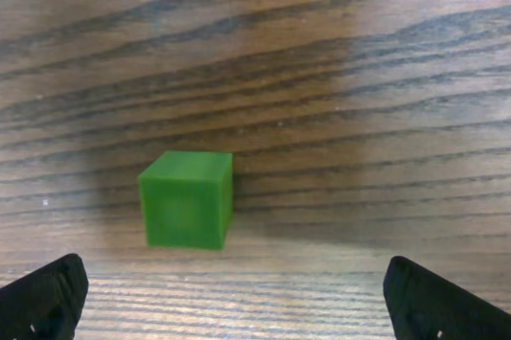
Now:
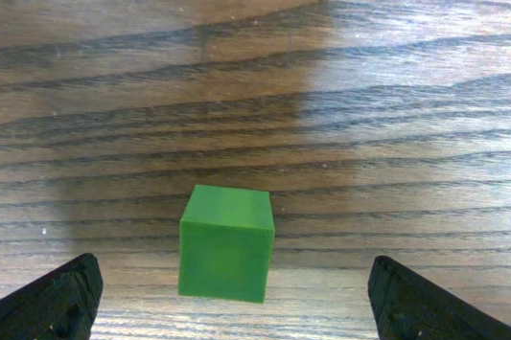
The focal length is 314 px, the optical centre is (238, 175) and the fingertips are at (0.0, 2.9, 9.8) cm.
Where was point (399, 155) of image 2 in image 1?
[352, 107]
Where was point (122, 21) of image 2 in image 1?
[83, 7]
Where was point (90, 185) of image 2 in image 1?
[77, 158]
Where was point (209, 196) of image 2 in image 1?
[173, 159]
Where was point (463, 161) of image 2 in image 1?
[416, 108]
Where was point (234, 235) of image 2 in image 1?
[186, 187]
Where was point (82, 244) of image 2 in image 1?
[78, 212]
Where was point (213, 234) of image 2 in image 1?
[169, 188]
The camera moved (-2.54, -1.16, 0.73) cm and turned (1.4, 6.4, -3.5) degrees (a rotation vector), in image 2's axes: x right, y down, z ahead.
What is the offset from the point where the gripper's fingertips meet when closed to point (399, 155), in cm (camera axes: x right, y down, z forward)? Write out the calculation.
In image 1: (352, 107)
Lens distortion: small
Without the rotation = (352, 107) rotated by (-1.4, -6.4, 3.5) degrees = (317, 123)
Shift in x = 317 - 399 = -82 px
Pixels from centre = 317 - 238 = 79 px
Depth = (focal length * move right - pixels from centre * move ahead) / shift = (314 * (-2.54) - 79 * 0.73) / (-82) = (-797.56 - 57.67) / (-82) = -855.23 / (-82) = 10.4 cm
Right of the camera = (x - centre x) * depth / focal length = (399 - 238) * 10.4 / 314 = 5.3 cm
Down from the camera = (y - centre y) * depth / focal length = (155 - 175) * 10.4 / 314 = -0.7 cm
From the fingertips = (right, down, depth) - fingertips = (5.3, -0.7, 10.4) - (0.0, 2.9, 9.8) = (5.3, -3.6, 0.6) cm
Would closing now pinch that exact spot? no
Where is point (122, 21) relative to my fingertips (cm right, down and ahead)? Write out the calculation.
In image 1: (83, 7)
Lens distortion: small
Without the rotation = (83, 7) rotated by (-1.4, -6.4, 3.5) degrees = (50, -4)
Shift in x = 50 - 122 = -72 px
Pixels from centre = 50 - 238 = -188 px
Depth = (focal length * move right - pixels from centre * move ahead) / shift = (314 * (-2.54) - (-188) * 0.73) / (-72) = (-797.56 - (-137.24)) / (-72) = -660.32 / (-72) = 9.2 cm
Right of the camera = (x - centre x) * depth / focal length = (122 - 238) * 9.2 / 314 = -3.4 cm
Down from the camera = (y - centre y) * depth / focal length = (21 - 175) * 9.2 / 314 = -4.5 cm
From the fingertips = (right, down, depth) - fingertips = (-3.4, -4.5, 9.2) - (0.0, 2.9, 9.8) = (-3.4, -7.4, -0.6) cm
Would closing now pinch that exact spot? no
